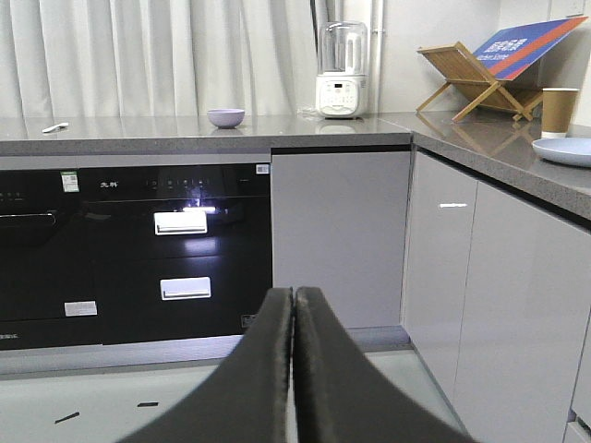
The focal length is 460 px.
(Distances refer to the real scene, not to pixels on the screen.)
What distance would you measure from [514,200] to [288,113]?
1265 millimetres

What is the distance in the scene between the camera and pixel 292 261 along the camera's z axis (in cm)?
157.3

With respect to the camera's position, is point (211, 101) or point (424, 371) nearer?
point (424, 371)

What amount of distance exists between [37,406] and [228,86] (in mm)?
1366

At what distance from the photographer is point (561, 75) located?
161.2cm

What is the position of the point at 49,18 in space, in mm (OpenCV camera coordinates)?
(-961, -741, 1815)

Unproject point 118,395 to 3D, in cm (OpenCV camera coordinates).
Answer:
(-57.6, 61.5, 151.6)

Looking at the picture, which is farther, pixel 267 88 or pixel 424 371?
pixel 267 88

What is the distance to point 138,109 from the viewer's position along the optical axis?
197.6 cm

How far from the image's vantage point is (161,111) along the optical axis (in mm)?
1980

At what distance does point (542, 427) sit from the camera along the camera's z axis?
85.8 centimetres

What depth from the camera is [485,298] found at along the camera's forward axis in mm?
1060

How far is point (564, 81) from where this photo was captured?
1602mm

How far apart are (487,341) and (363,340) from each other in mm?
697

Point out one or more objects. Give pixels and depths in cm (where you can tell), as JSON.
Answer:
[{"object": "wooden rack", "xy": [475, 88]}, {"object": "lavender bowl", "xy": [226, 117], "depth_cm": 153.2}, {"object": "pale blue plate", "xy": [565, 150]}, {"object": "white blender", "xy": [342, 69], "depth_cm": 182.3}, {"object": "brown paper cup", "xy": [558, 112], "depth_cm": 123.0}, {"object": "small pale spoon", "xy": [56, 126], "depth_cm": 157.8}]

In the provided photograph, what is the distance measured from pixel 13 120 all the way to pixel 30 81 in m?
0.186

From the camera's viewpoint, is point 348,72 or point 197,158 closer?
point 197,158

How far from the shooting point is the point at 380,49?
1.984 metres
